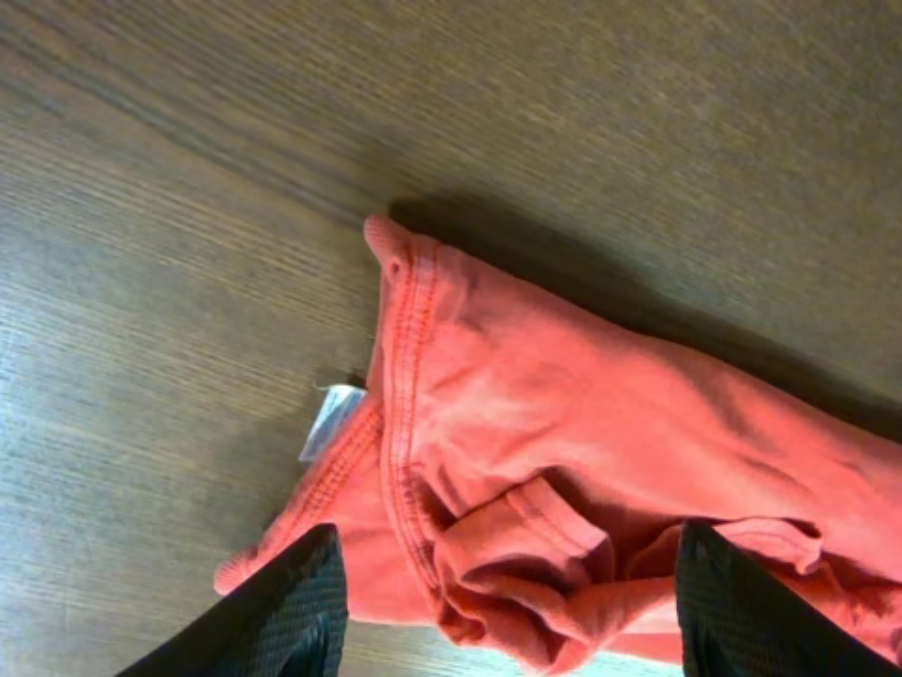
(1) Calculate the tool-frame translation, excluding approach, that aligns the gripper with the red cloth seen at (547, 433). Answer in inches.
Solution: 0.5 in right, then 2.0 in down
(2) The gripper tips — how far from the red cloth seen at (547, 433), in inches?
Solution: about 4.7 in
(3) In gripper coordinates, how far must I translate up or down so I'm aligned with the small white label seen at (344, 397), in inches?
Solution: 1.7 in down
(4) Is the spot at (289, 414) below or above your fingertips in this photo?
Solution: above
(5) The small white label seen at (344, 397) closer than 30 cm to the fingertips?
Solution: yes
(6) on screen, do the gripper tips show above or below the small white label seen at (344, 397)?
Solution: below
